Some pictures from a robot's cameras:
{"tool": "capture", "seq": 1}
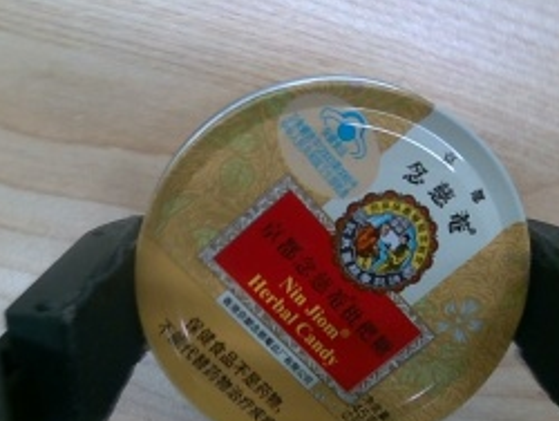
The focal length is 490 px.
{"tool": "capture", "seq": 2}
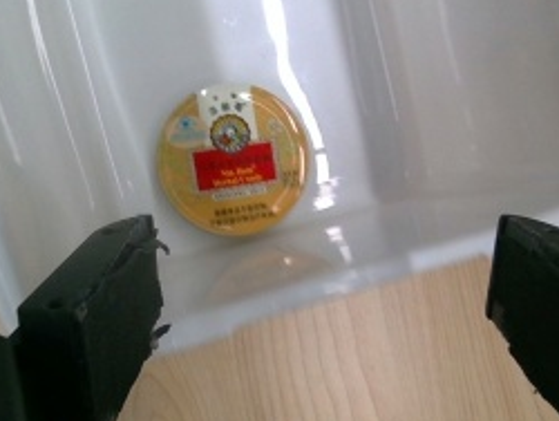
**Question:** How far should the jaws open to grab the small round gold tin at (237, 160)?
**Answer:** 0.071 m

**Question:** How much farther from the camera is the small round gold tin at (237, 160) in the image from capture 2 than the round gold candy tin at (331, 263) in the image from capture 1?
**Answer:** 0.160 m

